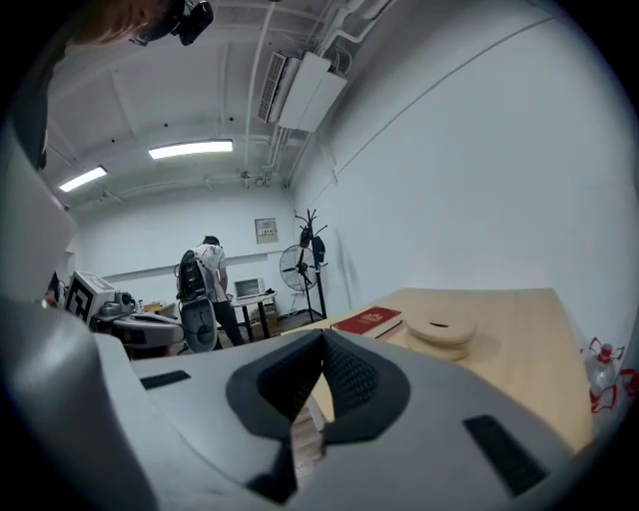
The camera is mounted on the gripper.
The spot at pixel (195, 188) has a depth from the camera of 2.43 meters.
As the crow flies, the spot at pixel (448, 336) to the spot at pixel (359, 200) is 1.42 meters.
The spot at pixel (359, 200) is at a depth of 1.47 meters.
